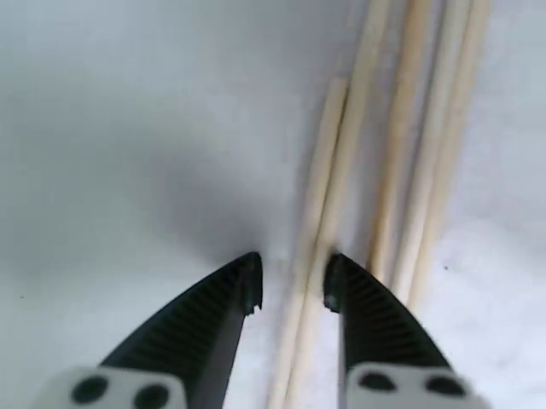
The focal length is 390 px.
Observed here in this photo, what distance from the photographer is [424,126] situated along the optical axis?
123 mm

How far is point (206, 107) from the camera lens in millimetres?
117

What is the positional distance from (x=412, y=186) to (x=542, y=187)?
0.043 metres

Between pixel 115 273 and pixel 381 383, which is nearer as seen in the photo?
pixel 381 383

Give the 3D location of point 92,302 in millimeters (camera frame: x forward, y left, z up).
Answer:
(133, 60, -35)

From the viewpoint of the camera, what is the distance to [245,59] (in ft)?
0.374

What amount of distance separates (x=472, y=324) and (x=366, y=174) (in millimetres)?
70

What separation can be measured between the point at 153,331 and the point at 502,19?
13.0 cm

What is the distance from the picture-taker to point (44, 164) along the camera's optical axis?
0.394ft

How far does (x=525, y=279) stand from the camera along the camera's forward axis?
0.454ft

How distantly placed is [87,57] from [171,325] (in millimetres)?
79

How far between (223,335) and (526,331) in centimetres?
11.7

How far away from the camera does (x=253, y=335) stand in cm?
14.4

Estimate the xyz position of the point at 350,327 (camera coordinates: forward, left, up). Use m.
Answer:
(0.096, -0.020, -0.032)

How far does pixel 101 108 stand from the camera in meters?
0.116

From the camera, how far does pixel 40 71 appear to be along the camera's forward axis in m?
0.113

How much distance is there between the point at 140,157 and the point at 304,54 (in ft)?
0.192

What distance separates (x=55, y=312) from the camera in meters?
0.134

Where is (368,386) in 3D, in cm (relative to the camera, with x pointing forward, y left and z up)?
(7.4, -1.9, -3.5)

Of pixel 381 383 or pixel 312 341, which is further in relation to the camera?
pixel 312 341

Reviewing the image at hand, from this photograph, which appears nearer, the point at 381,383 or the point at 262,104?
the point at 381,383
